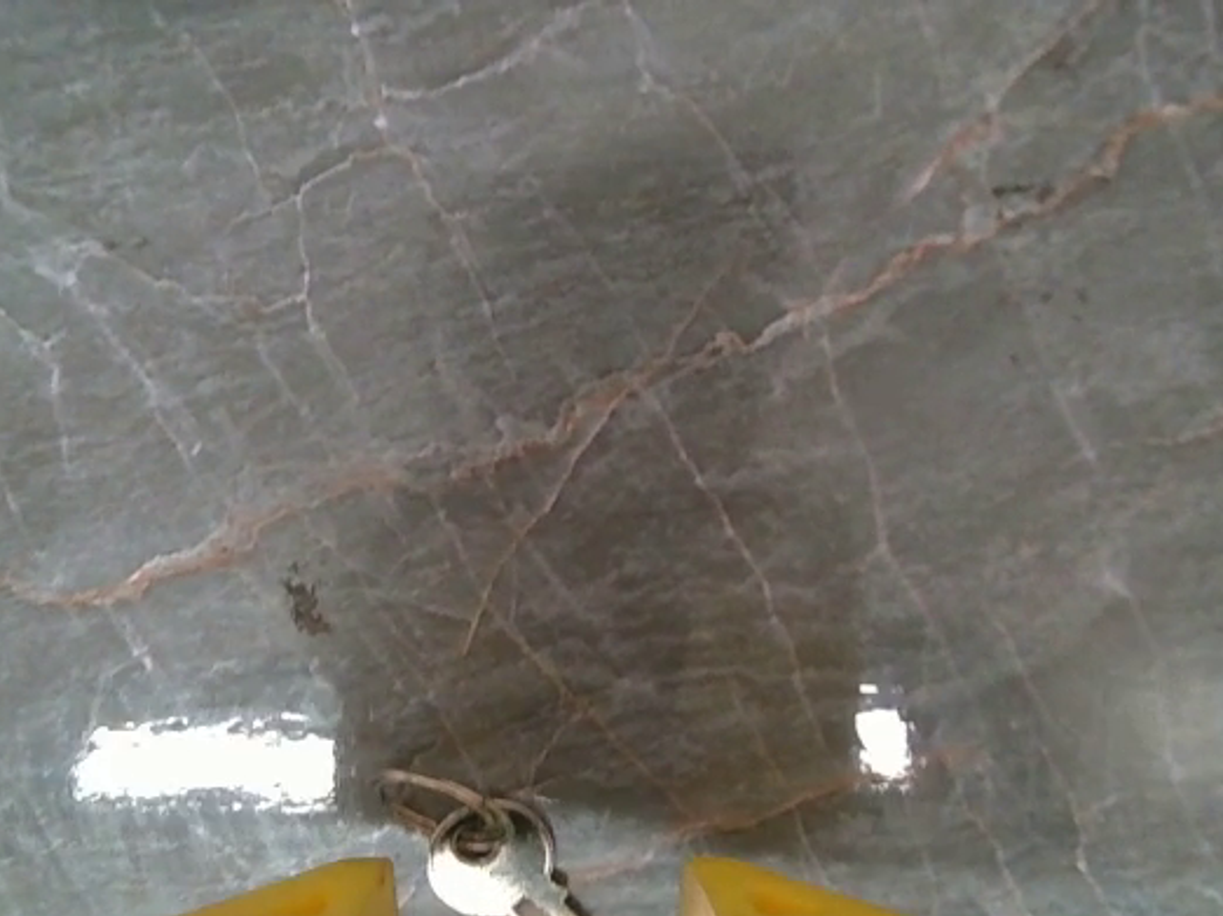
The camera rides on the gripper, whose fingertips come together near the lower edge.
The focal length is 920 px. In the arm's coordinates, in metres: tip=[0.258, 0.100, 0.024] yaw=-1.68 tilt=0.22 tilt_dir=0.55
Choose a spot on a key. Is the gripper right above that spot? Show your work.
Key: at (514, 875)
Spot straight below the gripper: (549, 843)
Gap right in the picture ≈ -0.005 m
Gap up in the picture ≈ -0.004 m
Picture right, in the arm's axes = (cos(yaw), sin(yaw)) = (cos(-1.68), sin(-1.68)) = (-0.109, -0.994)
Picture up, in the arm's axes = (-sin(yaw), cos(yaw)) = (0.994, -0.109)
Move = gap right * picture right + gap up * picture up = -0.005 * (-0.109, -0.994) + (-0.004) * (0.994, -0.109) = (-0.003, 0.005) m
Target = tip + move = (0.258, 0.100) + (-0.003, 0.005) = (0.255, 0.105) m
Length of the move = sqrt((-0.003)^2 + 0.005^2) = 0.006 m
Lined up (within 0.02 m)? 0.006 < 0.02, so yes
